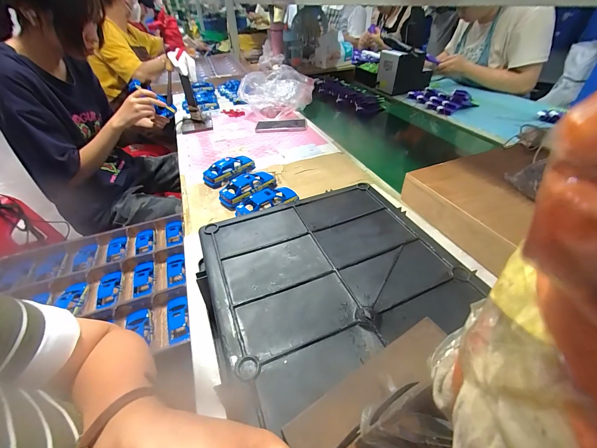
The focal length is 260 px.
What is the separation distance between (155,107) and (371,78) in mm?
959

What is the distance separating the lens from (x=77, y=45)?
2.378 ft

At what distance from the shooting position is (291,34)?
118.0 centimetres

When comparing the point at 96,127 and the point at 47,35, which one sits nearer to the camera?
the point at 47,35

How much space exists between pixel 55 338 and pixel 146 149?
5.267ft

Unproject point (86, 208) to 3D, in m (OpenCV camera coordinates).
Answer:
(-0.716, -0.053, 0.879)

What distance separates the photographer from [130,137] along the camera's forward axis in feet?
4.670

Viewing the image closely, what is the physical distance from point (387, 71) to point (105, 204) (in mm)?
1227

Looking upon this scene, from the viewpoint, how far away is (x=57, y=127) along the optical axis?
0.754 meters

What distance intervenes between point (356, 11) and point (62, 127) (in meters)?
2.381

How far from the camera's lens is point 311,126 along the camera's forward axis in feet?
2.852

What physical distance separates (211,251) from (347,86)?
1188 millimetres

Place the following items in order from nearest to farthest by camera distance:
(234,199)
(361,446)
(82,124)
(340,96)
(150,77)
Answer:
1. (361,446)
2. (234,199)
3. (82,124)
4. (340,96)
5. (150,77)

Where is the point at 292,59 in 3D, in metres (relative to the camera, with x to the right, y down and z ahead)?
(-0.027, -0.801, 1.271)

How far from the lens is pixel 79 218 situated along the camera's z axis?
0.889 metres

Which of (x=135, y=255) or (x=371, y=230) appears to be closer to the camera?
(x=371, y=230)

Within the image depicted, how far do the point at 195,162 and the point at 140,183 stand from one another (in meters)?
0.466

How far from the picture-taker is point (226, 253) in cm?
32.2

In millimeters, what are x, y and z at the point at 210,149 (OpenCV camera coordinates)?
(-268, -227, 792)

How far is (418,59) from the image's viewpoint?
1058mm

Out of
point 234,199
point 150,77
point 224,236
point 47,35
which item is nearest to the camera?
point 224,236

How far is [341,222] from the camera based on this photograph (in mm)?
361

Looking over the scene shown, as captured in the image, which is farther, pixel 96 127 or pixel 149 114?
pixel 96 127
